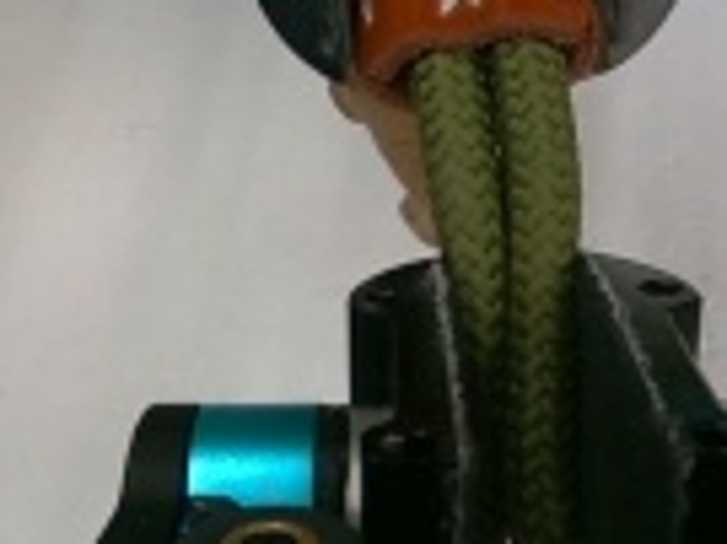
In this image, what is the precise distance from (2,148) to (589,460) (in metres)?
0.222

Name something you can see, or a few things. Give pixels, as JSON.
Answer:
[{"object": "doubled green cord", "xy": [519, 455]}]

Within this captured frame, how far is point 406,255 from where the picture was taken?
259 mm

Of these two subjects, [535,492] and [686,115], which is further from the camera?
[686,115]

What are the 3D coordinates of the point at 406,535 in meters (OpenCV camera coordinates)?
(0.003, 0.017, 0.073)

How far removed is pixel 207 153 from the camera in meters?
0.278

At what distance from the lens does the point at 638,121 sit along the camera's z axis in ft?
0.923

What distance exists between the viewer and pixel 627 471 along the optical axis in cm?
8.0

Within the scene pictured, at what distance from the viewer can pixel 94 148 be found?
11.04 inches

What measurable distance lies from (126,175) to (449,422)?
0.209 meters

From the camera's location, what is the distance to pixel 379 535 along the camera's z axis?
0.242ft

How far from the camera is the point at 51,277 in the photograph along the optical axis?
0.258 metres

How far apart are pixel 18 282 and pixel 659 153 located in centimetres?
14.9

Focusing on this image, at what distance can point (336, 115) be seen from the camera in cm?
28.4

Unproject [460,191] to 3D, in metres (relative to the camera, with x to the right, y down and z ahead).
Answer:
(0.008, -0.006, 0.092)

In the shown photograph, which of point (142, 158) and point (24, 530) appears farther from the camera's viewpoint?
point (142, 158)
